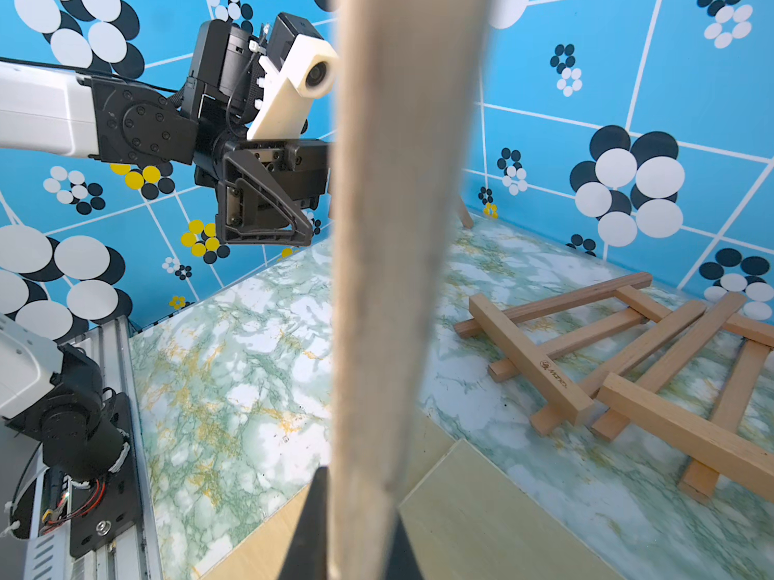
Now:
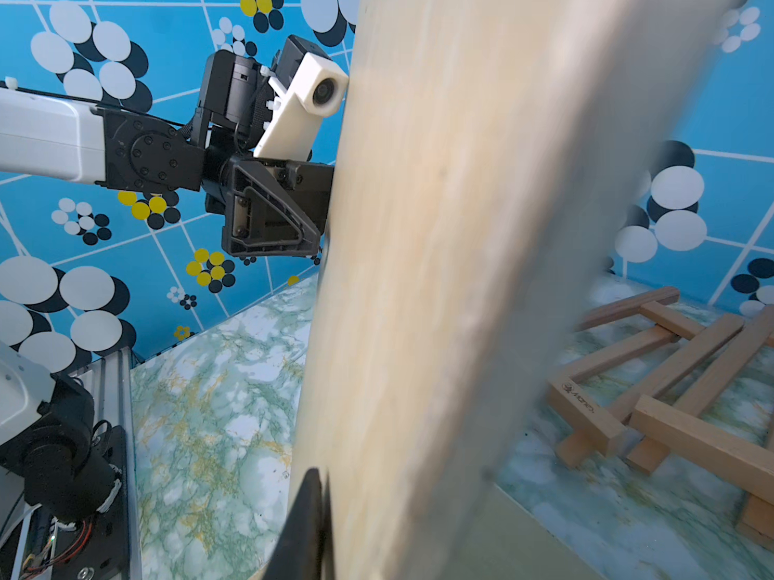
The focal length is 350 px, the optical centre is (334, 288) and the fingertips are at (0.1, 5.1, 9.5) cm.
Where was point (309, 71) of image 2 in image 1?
[301, 56]
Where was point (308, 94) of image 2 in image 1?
[301, 79]
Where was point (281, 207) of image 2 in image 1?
[273, 199]
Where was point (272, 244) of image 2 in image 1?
[266, 232]
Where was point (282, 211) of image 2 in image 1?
[274, 203]
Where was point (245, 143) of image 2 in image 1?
[238, 118]
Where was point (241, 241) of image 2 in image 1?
[235, 230]
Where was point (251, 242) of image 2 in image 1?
[245, 231]
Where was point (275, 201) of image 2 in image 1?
[267, 193]
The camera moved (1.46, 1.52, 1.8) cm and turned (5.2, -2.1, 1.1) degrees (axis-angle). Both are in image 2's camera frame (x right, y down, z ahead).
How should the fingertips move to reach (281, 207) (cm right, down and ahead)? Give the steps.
Same point in image 1: (273, 199)
Lens distortion: small
With the camera's turn undone = (273, 199) rotated by (-5.2, 2.1, -1.1) degrees = (286, 234)
Shift in y = 234 - 207 = 27 px
Pixels from centre = 234 - 288 = -54 px
Depth = (focal length · move down - pixels from centre · move ahead) / shift = (350 · 1.52 - (-54) · 1.8) / 27 = (532 - (-97.2)) / 27 = 629.2 / 27 = 23.3 cm
Right of the camera ≈ -3.5 cm
Down from the camera ≈ -5.1 cm
From the fingertips = (right, down, depth) - fingertips = (-3.5, -5.1, 23.3) - (0.1, 5.1, 9.5) = (-3.6, -10.2, 13.8) cm
If I closed now, would that point be between the fingertips? no
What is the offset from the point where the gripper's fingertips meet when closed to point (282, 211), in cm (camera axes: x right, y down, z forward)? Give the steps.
Same point in image 1: (274, 203)
Lens distortion: small
With the camera's turn undone = (274, 203) rotated by (-5.2, 2.1, -1.1) degrees = (287, 237)
Shift in y = 237 - 211 = 26 px
Pixels from centre = 237 - 288 = -51 px
Depth = (focal length · move down - pixels from centre · move ahead) / shift = (350 · 1.52 - (-51) · 1.8) / 26 = (532 - (-91.8)) / 26 = 623.8 / 26 = 24.0 cm
Right of the camera ≈ -3.6 cm
Down from the camera ≈ -5.0 cm
From the fingertips = (right, down, depth) - fingertips = (-3.6, -5.0, 24.0) - (0.1, 5.1, 9.5) = (-3.7, -10.1, 14.5) cm
If I closed now, would that point be between the fingertips? no
